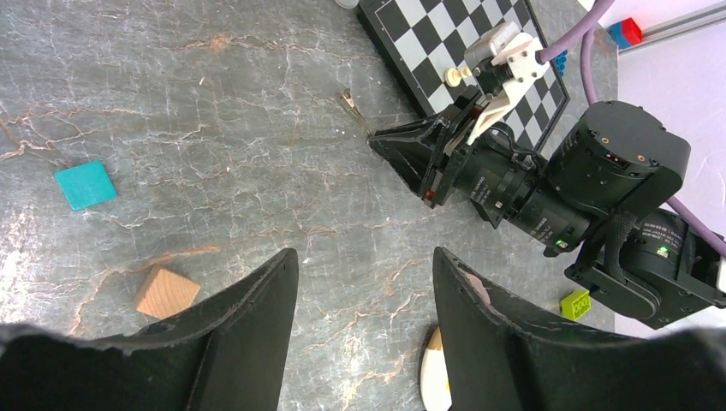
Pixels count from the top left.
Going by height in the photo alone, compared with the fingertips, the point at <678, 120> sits higher.
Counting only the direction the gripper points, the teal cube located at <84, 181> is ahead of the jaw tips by 0.076m.
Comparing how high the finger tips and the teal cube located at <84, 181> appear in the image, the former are lower.
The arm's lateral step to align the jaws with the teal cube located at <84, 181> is 0.173m to the left.
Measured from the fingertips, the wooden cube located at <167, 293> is 0.170m away.
